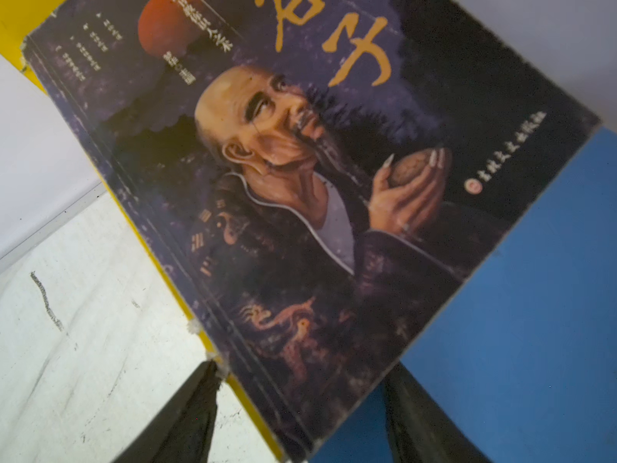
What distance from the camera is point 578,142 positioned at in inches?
3.17

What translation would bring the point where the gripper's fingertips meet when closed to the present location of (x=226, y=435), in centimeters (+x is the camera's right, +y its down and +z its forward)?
(-6.2, 11.0, 12.1)

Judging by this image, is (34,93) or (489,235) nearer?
(489,235)

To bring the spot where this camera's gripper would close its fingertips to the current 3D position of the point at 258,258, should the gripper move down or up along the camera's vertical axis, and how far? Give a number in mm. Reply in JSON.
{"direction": "up", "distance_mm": 40}

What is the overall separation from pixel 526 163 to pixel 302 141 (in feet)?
0.225

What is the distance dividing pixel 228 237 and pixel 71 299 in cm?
27.4

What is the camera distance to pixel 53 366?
23.2 cm

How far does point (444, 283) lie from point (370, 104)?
5.8 centimetres

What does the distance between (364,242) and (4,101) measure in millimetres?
315

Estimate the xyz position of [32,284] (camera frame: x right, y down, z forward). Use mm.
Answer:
(-283, 50, 255)

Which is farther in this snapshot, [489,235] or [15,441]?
[15,441]

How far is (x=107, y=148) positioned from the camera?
0.321 feet

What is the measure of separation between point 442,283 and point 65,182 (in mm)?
381

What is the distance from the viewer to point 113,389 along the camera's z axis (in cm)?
22.7

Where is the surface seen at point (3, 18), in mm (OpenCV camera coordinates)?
(-146, -95, 115)

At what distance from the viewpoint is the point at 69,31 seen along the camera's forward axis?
0.375ft

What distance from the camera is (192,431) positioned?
7.5 centimetres

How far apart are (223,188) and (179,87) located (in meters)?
0.047

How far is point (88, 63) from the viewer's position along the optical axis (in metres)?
0.108

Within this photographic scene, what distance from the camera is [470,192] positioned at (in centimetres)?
8.0

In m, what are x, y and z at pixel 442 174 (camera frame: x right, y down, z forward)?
(0.041, -0.016, 0.082)

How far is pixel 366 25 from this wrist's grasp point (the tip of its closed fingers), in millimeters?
122

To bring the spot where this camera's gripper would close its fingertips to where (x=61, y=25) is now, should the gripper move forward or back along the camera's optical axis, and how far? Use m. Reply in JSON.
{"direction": "forward", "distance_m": 0.020}

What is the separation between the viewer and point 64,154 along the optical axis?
26.1 cm
